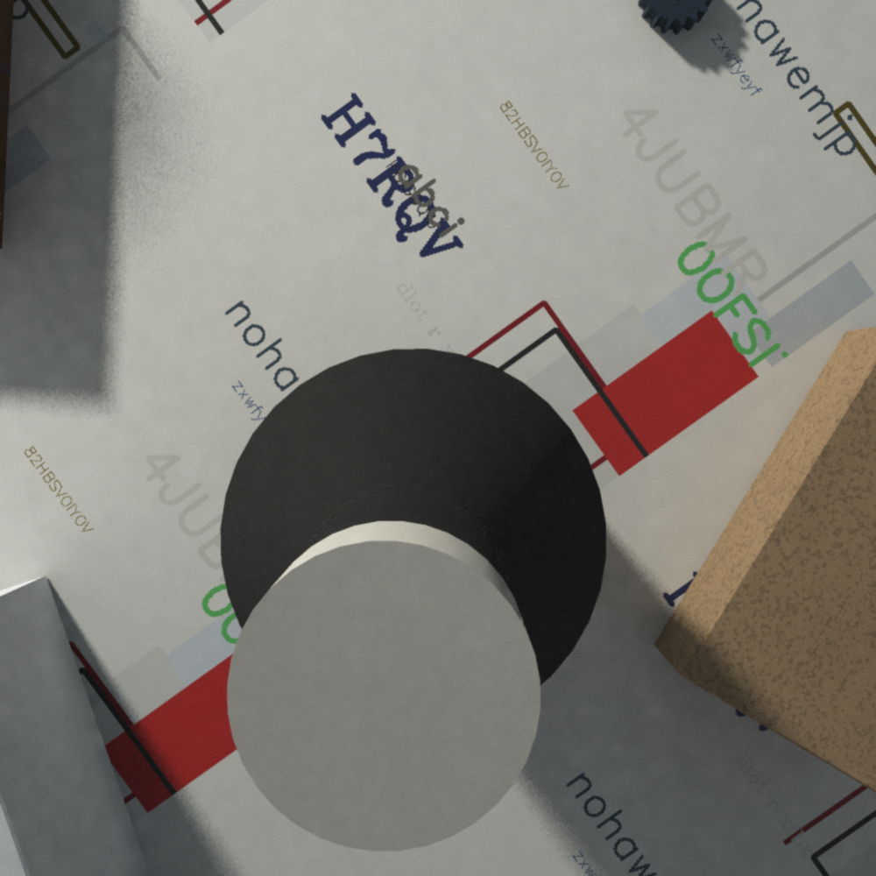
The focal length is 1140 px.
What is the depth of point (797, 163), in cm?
40.5
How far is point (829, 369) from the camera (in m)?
0.400
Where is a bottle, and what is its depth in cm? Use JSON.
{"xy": [402, 615], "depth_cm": 10.8}
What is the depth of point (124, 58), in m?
0.404
